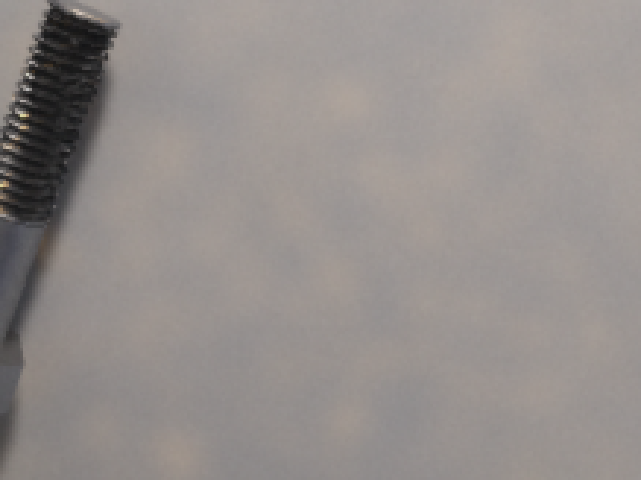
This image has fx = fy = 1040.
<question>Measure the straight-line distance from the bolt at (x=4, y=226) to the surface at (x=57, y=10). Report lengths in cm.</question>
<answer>4.5 cm</answer>
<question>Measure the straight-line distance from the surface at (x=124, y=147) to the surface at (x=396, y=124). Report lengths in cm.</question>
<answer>6.0 cm</answer>
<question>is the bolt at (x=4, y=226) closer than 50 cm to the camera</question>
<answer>yes</answer>
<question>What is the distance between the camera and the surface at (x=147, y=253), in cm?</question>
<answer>23.0 cm</answer>
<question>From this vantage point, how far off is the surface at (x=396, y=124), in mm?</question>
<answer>216 mm</answer>
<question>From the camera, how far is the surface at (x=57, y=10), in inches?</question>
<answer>8.1 in</answer>
